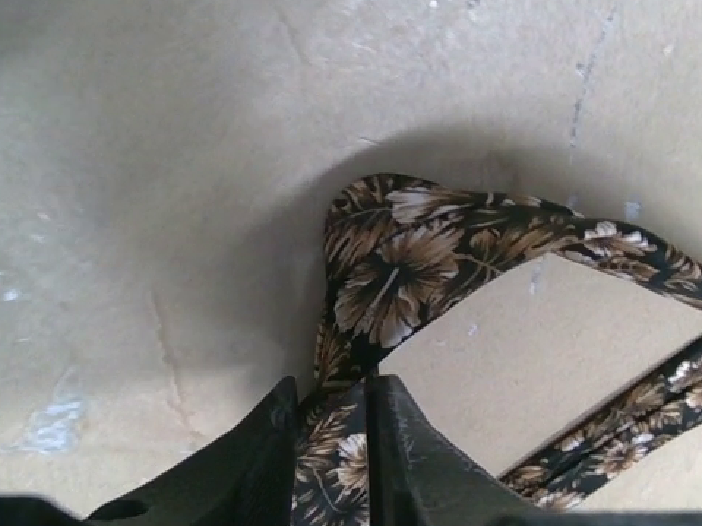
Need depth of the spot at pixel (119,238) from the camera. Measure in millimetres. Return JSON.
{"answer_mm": 128}
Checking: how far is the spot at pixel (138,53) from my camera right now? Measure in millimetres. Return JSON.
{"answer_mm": 109}
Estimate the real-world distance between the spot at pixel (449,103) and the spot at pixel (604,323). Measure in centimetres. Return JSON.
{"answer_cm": 9.7}
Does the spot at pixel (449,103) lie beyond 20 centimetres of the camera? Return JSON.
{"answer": false}
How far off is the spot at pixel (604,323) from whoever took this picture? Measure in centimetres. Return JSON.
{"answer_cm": 19.0}
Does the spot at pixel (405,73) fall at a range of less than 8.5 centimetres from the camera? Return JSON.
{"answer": false}
